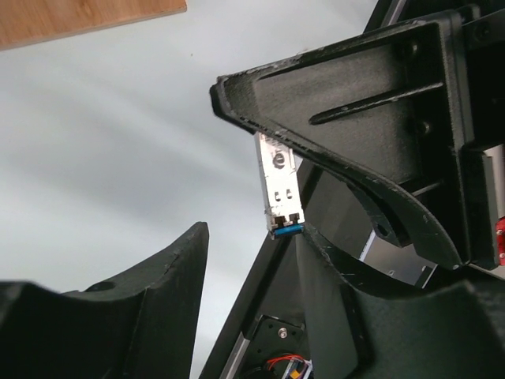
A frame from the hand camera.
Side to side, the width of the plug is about 0.6 inches.
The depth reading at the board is 13.0 inches.
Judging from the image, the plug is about 1.6 inches long.
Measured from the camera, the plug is 4.9 inches away.
